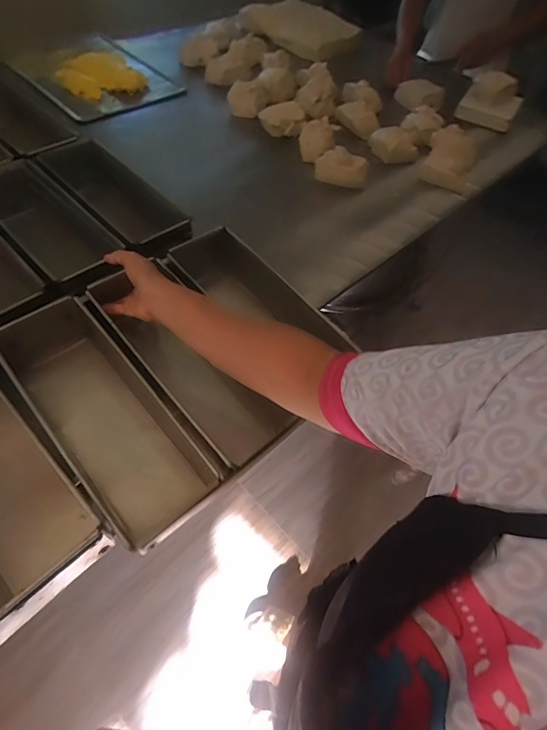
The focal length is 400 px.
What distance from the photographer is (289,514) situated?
4.178 feet

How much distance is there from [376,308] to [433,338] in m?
0.472

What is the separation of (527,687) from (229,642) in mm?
1174

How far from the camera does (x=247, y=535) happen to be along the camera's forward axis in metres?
1.258

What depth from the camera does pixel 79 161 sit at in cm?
80.0

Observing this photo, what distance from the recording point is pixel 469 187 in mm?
948

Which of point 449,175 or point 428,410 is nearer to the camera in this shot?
point 428,410

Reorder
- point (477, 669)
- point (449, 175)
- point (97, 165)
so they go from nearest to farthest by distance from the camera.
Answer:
point (477, 669), point (97, 165), point (449, 175)

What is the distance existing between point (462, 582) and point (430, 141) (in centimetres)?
109.8

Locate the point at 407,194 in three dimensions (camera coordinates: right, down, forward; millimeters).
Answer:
(305, -386, 910)

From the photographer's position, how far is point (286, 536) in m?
1.264

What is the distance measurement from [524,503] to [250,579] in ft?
3.840

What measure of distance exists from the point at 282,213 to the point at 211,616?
1.079 meters

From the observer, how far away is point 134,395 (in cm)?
55.6

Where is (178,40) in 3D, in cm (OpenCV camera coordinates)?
(-32.4, -111.1, 137.0)

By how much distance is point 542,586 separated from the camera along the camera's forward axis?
16.2cm

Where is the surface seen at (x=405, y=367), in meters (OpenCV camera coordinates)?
(0.094, 0.002, 0.285)

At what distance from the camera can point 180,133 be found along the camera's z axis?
1002mm

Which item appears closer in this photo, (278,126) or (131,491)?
(131,491)

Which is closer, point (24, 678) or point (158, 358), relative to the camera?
point (158, 358)

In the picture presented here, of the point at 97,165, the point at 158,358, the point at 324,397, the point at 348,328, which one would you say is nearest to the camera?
the point at 324,397

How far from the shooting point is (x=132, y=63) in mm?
1167

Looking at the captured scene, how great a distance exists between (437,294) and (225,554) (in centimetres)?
139.3
